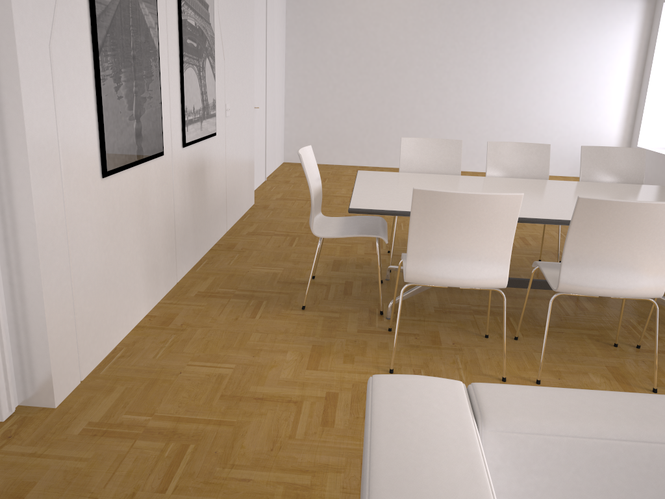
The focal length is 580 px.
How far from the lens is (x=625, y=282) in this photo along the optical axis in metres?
2.59

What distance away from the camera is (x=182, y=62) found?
3669mm

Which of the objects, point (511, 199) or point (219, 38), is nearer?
point (511, 199)

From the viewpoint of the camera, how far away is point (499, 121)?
8.59 m

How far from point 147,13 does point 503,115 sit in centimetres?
657

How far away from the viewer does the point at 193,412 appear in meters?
2.42

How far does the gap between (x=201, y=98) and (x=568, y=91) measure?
20.5 feet

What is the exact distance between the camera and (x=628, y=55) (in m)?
8.20

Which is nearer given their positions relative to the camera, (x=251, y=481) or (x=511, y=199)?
(x=251, y=481)

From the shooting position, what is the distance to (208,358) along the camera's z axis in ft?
9.43

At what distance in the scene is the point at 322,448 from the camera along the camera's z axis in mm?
2220

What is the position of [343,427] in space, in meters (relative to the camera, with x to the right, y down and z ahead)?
(0.05, 0.78, 2.35)

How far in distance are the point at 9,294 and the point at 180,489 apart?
40.9 inches

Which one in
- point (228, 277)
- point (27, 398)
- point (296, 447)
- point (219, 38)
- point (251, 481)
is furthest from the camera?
point (219, 38)

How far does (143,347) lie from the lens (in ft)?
9.69

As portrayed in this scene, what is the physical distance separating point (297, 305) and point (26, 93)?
197 cm

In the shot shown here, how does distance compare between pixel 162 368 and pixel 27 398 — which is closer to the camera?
pixel 27 398

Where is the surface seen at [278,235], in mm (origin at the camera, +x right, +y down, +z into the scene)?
(-469, -17, 5040)

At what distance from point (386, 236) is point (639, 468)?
2.58 m

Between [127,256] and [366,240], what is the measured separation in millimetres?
2405

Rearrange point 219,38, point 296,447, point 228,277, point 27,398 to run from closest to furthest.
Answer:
point 296,447, point 27,398, point 228,277, point 219,38

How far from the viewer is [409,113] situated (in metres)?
8.66

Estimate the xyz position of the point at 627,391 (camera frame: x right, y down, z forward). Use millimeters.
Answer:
(1390, 726, 2717)
